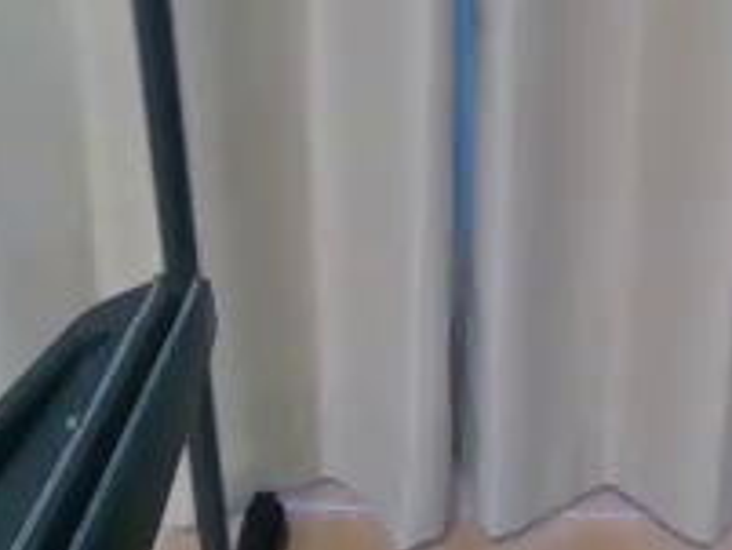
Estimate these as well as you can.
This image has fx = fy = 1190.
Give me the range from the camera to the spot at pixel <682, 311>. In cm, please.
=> 99.3 centimeters
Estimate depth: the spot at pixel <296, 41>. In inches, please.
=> 38.2 inches
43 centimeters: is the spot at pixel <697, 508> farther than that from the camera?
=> Yes
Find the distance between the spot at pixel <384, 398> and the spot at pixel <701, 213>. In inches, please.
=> 12.7 inches
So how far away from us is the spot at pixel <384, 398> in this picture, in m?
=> 1.060 meters
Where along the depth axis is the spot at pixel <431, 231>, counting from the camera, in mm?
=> 962 millimeters
